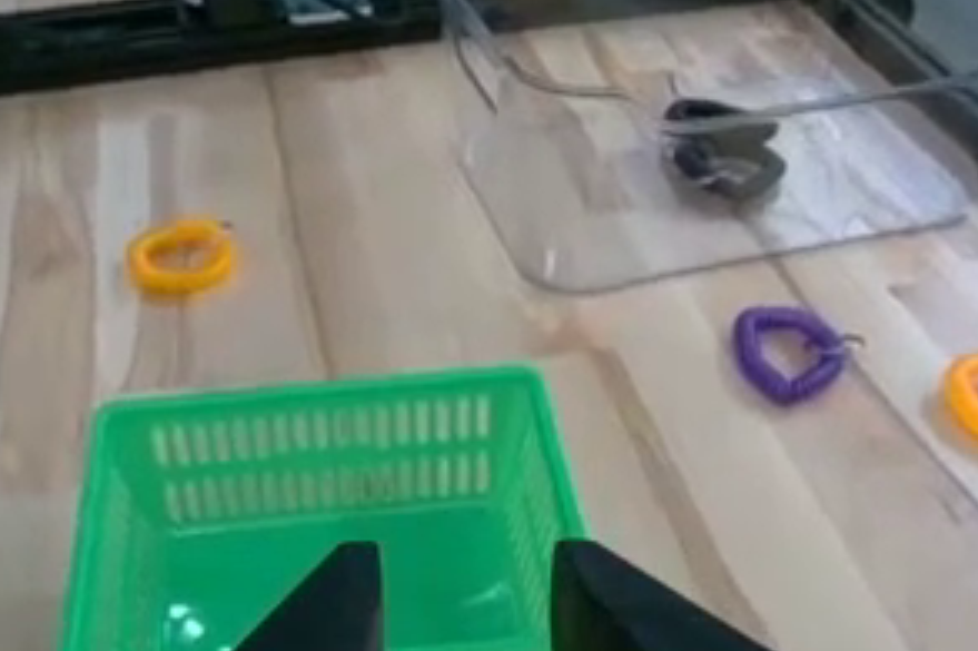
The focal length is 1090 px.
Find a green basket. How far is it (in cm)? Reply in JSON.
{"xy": [408, 465], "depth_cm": 39.0}
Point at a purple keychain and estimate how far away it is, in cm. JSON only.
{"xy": [786, 388], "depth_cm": 43.5}
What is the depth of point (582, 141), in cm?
44.0
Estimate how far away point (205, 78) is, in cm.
65.5
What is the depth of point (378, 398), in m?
0.372
